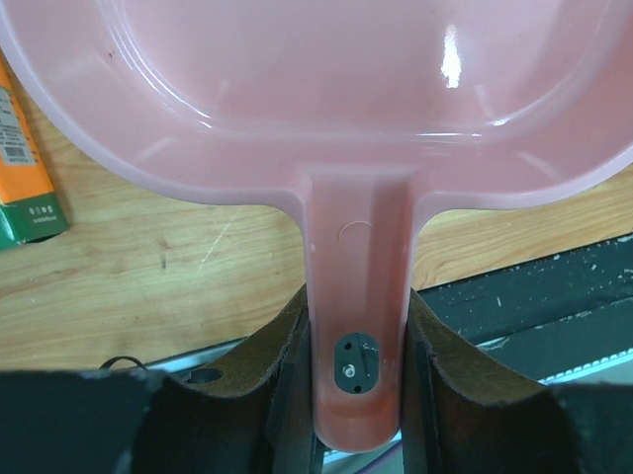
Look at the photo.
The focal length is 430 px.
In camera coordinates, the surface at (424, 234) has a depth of 36.6 centimetres.
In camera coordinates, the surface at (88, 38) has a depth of 10.3 centimetres.
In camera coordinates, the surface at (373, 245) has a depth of 9.8 centimetres.
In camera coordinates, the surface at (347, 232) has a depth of 9.8 centimetres.
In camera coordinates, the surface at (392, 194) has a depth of 9.5 centimetres.
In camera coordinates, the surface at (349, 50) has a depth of 10.4 centimetres.
